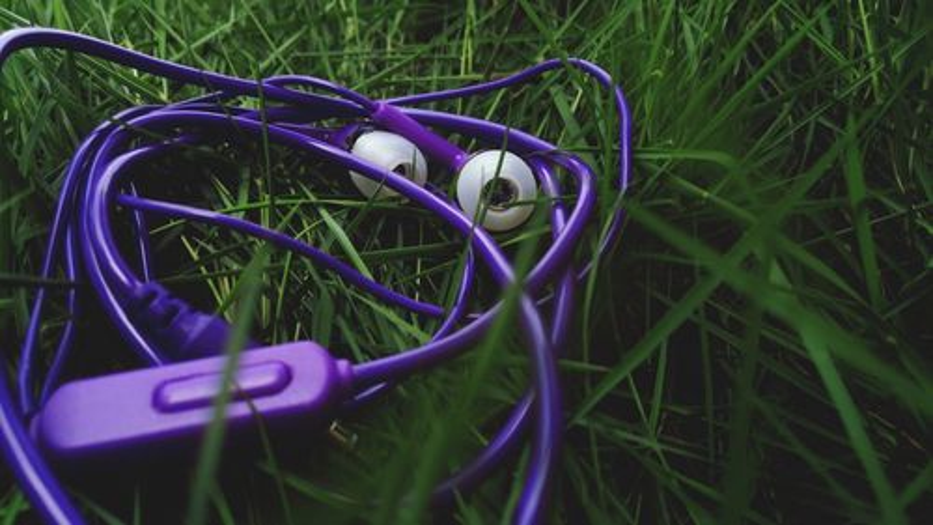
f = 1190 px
How far is the white and purple earbud at <389, 159> from where the picture was taken? 7 inches
Which is nearer to us in this shot, the earbud stem at <420, 137> or the purple plastic switch at <189, 402>? the purple plastic switch
What's the depth to the sliding switch button at <211, 387>? 6 inches
